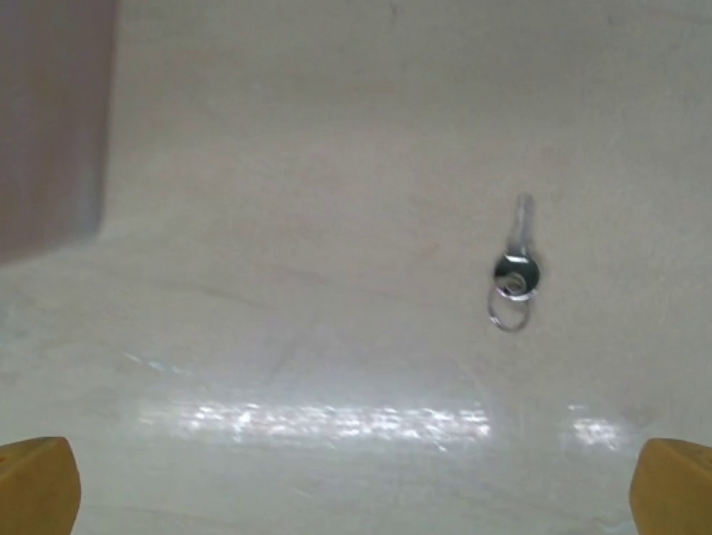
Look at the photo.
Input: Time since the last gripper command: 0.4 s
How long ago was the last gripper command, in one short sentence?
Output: The last gripper command was 0.4 s ago.
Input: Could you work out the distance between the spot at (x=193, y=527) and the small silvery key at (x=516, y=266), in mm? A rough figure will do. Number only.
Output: 155
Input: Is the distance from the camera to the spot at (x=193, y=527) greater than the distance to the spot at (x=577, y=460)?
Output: Yes.
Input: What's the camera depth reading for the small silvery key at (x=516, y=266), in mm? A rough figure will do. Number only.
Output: 168
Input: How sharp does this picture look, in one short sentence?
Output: The picture is rather soft and blurry, with little fine detail.
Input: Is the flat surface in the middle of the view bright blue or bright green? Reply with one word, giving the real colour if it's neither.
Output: Beige
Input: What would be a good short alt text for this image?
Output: Small key with ring on a glossy surface
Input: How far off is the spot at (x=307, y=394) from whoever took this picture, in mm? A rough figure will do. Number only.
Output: 190
